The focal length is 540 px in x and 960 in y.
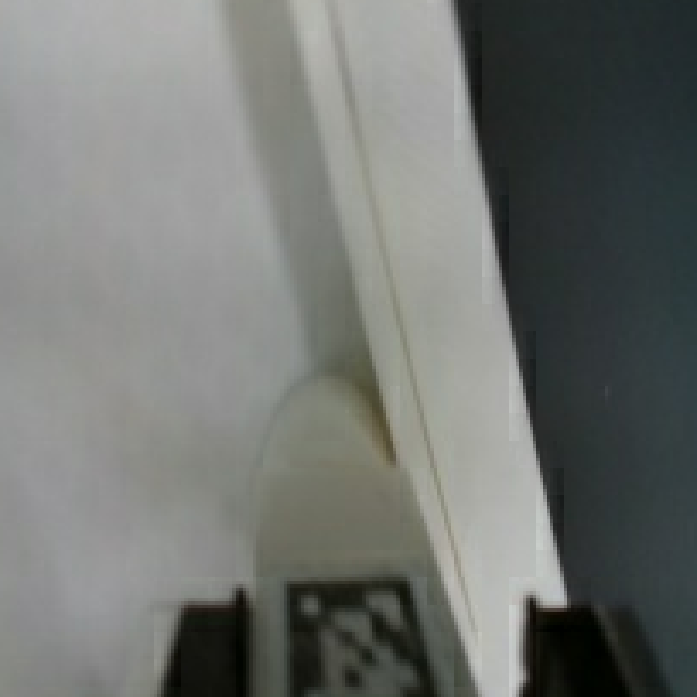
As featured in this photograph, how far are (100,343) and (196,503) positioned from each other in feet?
0.106

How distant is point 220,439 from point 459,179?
0.232ft

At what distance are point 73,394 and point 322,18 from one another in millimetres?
82

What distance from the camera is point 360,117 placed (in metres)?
0.102

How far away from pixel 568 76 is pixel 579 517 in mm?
68

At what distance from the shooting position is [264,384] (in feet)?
0.446

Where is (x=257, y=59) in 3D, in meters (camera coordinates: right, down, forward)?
(-0.021, -0.037, 0.124)

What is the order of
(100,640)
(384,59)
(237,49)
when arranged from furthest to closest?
(100,640), (237,49), (384,59)

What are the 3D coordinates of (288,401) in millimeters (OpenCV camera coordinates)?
(-15, 7, 135)

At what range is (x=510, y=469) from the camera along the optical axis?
116 mm

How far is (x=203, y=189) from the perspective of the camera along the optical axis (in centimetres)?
12.7

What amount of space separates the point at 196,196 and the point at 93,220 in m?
0.024

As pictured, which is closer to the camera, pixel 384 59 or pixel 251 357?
pixel 384 59

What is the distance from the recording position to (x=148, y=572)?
0.466ft

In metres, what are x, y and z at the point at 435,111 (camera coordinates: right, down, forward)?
(0.017, -0.025, 0.103)

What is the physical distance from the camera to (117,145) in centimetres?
12.4

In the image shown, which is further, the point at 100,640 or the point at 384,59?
the point at 100,640

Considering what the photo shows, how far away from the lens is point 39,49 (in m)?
0.120

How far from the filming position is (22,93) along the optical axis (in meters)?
0.121

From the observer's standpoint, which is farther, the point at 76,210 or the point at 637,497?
the point at 637,497

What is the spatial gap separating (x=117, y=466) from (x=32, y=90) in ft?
0.173

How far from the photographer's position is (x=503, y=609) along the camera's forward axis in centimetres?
12.1

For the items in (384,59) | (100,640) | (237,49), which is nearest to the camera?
(384,59)
